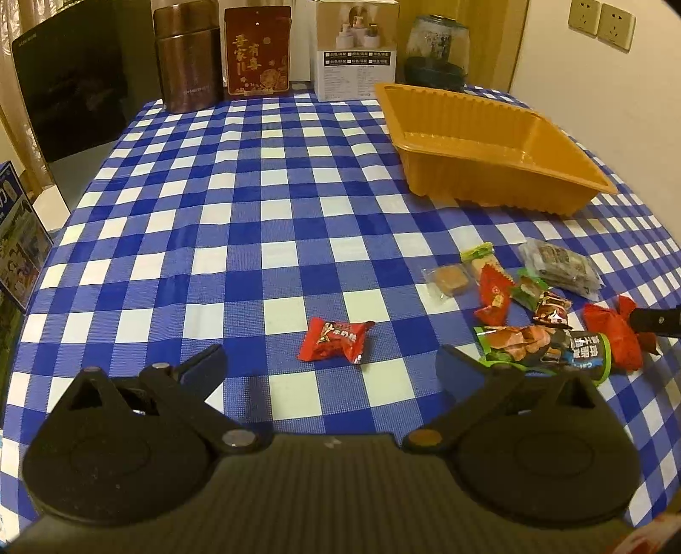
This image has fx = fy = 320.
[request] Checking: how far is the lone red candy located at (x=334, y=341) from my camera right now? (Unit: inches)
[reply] 7.0
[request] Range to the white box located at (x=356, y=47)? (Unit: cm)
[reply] 41.3
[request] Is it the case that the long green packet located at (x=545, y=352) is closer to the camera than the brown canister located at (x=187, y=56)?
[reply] Yes.
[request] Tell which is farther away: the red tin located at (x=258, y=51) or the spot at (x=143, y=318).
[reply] red tin located at (x=258, y=51)
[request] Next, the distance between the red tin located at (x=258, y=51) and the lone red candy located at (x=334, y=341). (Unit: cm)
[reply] 47.5
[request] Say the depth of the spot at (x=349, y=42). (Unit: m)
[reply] 0.406
